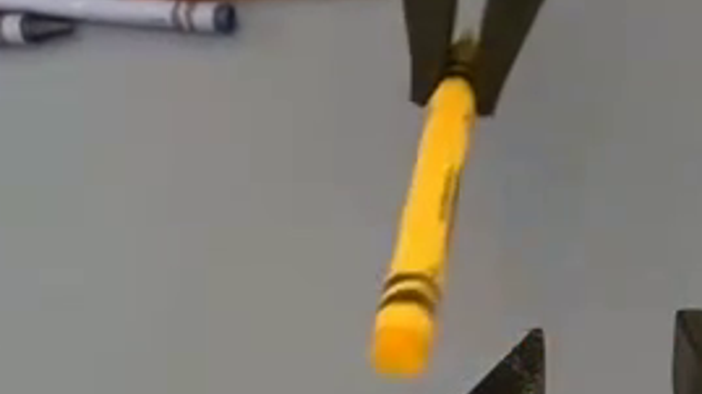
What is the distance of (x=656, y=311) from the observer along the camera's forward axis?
0.684 feet

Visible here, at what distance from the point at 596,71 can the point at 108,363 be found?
0.151 meters

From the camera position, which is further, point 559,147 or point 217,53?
point 217,53

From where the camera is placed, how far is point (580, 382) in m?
0.207

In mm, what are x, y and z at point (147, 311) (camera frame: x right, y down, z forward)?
(-51, 30, 232)

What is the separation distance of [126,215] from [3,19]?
7.0cm

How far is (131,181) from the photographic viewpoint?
0.802 ft

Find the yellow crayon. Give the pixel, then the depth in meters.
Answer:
(424,230), 0.139 meters

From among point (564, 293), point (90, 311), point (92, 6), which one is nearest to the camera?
point (564, 293)

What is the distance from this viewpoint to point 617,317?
210 mm

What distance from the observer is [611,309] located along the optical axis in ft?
0.692

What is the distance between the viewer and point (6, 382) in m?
0.233

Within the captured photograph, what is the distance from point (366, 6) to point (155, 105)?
66mm

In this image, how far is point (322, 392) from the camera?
218mm

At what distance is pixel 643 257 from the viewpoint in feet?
0.700

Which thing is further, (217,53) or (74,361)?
(217,53)

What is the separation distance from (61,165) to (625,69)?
0.158 metres

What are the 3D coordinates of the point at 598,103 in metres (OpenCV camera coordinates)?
(0.069, -0.026, 0.229)
